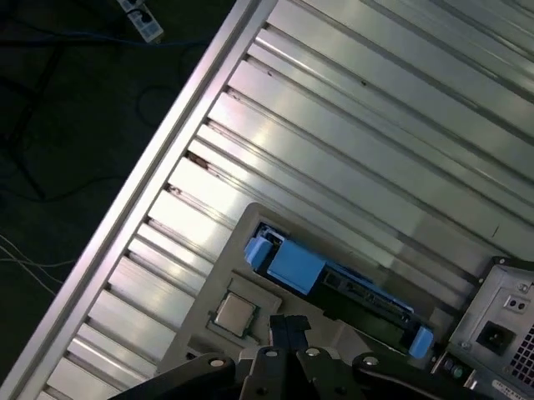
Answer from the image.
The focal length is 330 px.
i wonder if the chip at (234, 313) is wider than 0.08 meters no
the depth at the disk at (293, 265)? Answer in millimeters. Maybe 183 millimeters.
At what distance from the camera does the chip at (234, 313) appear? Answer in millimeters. Roughly 323 millimeters.
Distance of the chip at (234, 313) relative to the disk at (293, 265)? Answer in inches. About 6.5 inches, straight-line.
